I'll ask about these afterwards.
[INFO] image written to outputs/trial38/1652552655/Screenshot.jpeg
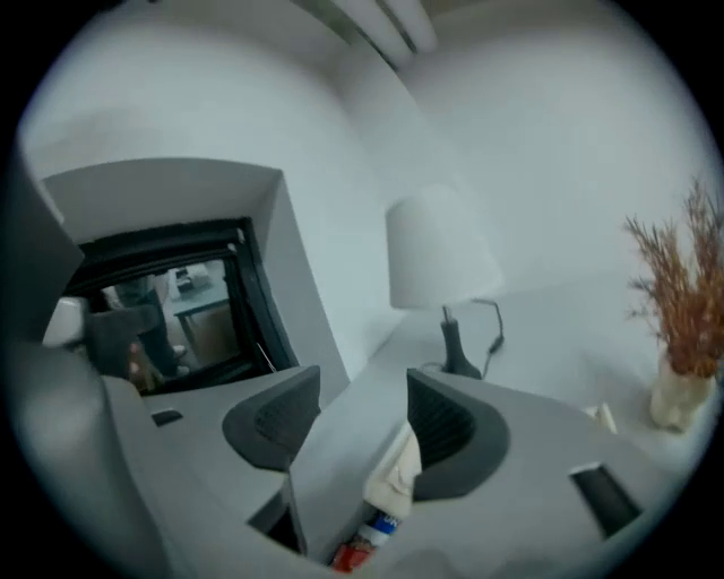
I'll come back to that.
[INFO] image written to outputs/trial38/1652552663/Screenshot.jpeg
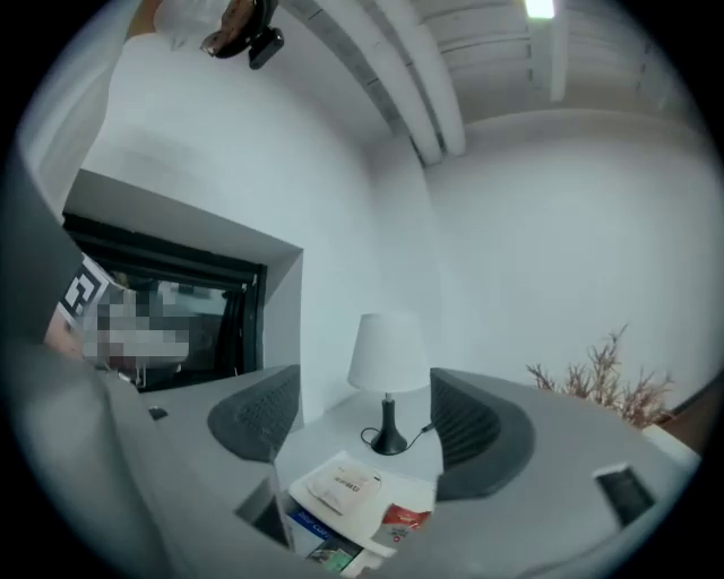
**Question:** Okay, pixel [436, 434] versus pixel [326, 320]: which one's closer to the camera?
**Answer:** pixel [436, 434]

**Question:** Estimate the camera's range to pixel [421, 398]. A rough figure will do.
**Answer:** approx. 62 cm

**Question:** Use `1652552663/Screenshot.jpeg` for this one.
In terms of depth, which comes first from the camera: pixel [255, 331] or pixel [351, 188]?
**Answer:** pixel [255, 331]

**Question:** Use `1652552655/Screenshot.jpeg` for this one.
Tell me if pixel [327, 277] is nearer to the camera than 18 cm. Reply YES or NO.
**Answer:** NO

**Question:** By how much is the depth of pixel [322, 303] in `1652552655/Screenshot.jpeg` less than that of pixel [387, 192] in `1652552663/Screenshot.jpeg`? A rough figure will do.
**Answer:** 70 cm

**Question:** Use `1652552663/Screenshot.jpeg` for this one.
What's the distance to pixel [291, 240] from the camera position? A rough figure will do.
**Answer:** approx. 54 cm

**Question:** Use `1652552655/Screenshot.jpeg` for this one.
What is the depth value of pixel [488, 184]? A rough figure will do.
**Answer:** approx. 58 cm

